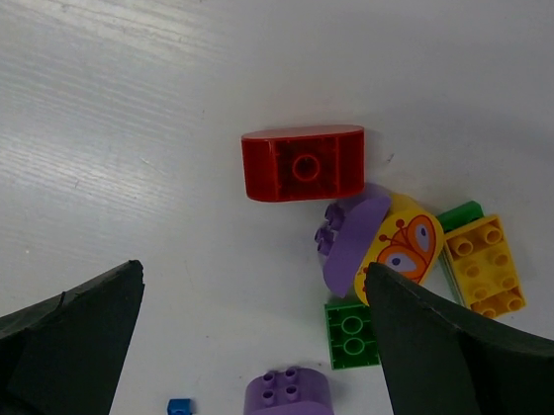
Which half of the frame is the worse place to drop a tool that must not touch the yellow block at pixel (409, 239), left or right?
right

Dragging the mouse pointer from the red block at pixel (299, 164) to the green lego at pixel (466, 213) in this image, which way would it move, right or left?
right

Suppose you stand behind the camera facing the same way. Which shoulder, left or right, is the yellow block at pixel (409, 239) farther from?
left

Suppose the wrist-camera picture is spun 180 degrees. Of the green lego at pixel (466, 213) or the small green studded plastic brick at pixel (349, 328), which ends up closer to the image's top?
the small green studded plastic brick

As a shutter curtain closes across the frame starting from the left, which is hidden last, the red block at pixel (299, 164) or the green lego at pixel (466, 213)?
the green lego

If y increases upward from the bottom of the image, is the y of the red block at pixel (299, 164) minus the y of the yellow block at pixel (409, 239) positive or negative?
positive

